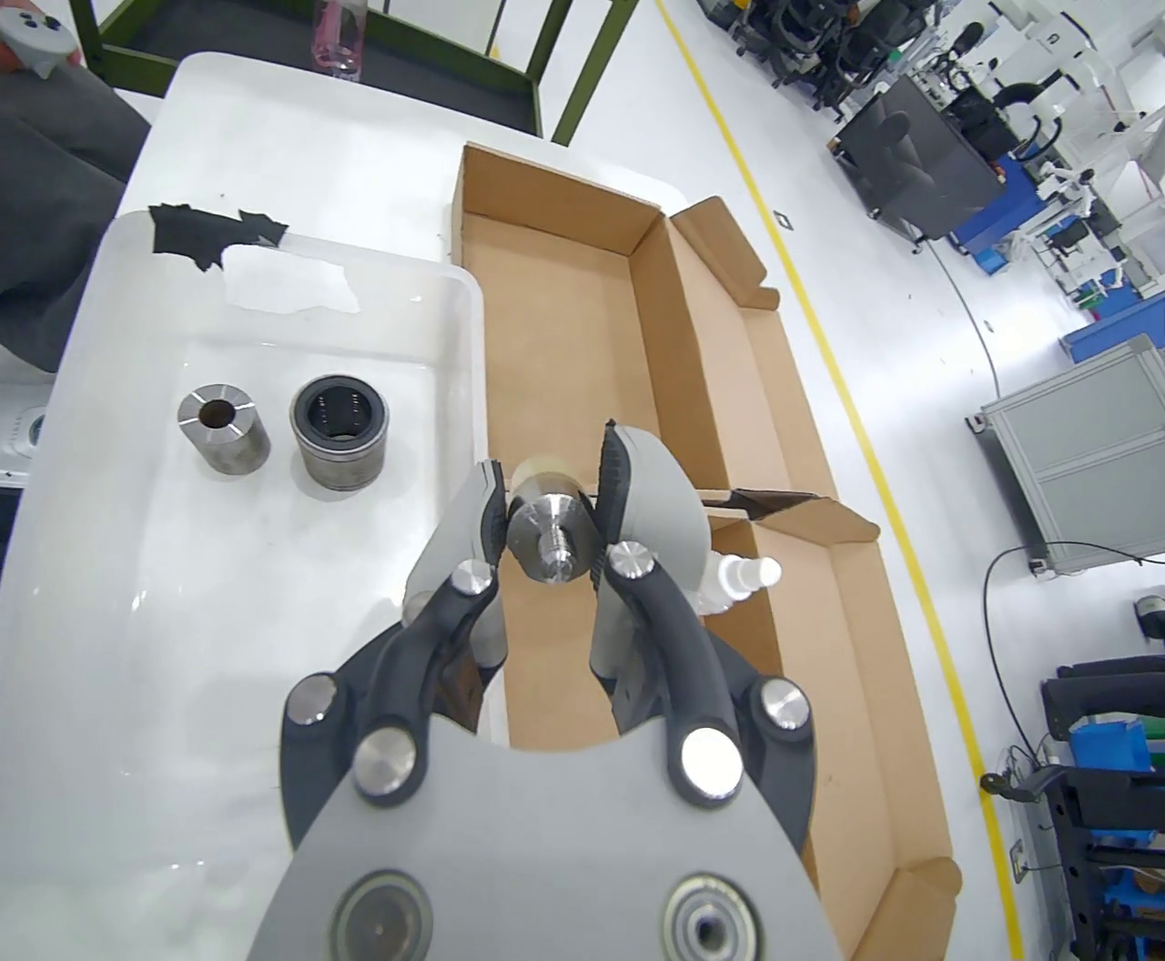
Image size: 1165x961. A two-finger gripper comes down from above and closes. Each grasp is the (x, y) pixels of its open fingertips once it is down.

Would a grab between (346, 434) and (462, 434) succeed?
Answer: No

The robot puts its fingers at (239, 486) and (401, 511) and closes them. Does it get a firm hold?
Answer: No

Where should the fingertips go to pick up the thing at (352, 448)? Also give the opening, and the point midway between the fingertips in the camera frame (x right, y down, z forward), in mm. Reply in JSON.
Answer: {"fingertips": [[276, 438], [404, 430]], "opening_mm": 73, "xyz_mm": [-140, -19, 271]}

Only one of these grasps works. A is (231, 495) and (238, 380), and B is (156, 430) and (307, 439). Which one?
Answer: A

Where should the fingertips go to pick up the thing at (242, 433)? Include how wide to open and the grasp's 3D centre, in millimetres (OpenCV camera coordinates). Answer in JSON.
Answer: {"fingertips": [[217, 500], [238, 377]], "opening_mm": 83, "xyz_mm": [-210, -19, 264]}

